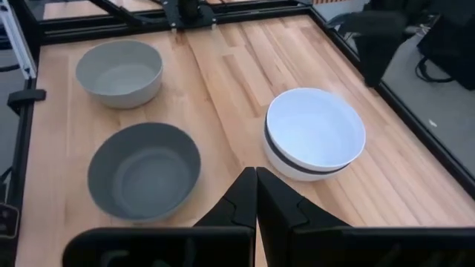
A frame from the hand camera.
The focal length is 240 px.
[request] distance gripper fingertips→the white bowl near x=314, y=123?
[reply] 380 mm
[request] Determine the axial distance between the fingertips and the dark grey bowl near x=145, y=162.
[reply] 274 mm
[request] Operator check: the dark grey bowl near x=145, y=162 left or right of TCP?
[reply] left
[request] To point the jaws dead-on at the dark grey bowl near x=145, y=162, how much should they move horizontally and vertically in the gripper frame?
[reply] 166 mm left; 134 mm down
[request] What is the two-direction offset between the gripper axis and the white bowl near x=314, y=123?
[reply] 137 mm right; 86 mm down
